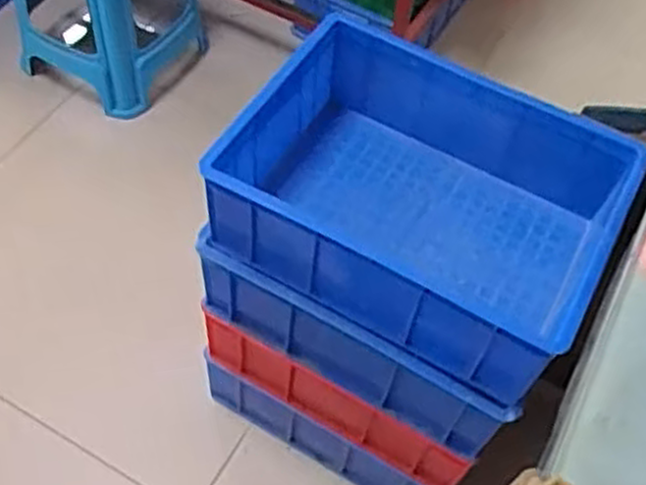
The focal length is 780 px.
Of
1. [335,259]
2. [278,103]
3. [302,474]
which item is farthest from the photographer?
[302,474]

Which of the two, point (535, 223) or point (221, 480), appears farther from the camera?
point (221, 480)

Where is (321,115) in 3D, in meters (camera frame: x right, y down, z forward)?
(-0.002, -0.189, 1.168)

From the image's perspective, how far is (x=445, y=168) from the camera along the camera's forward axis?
1.157 meters

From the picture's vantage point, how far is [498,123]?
109.8 centimetres

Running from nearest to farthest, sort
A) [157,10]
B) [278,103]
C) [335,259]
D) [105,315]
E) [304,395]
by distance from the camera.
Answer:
[335,259] → [278,103] → [304,395] → [105,315] → [157,10]

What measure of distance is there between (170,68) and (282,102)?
41.48 inches

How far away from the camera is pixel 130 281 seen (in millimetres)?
1790

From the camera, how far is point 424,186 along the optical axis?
115.0 centimetres

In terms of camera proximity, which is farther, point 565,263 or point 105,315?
point 105,315

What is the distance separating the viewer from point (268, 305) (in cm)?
107.8

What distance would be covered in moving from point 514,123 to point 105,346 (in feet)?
3.588

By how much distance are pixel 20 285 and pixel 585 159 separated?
141.6cm

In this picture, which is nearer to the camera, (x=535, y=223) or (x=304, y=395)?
(x=535, y=223)

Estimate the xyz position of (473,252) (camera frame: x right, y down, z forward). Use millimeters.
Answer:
(210, 14, 1096)

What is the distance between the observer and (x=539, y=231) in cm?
112.0

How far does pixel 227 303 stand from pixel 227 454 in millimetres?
426

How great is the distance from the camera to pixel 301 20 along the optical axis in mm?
2026

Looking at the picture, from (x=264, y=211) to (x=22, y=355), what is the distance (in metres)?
1.136

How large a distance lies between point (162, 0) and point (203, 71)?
26.8 cm

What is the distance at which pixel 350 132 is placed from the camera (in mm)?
1174

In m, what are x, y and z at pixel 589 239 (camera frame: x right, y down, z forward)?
(0.376, -0.005, 1.113)

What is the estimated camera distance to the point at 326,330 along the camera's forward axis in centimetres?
104.9
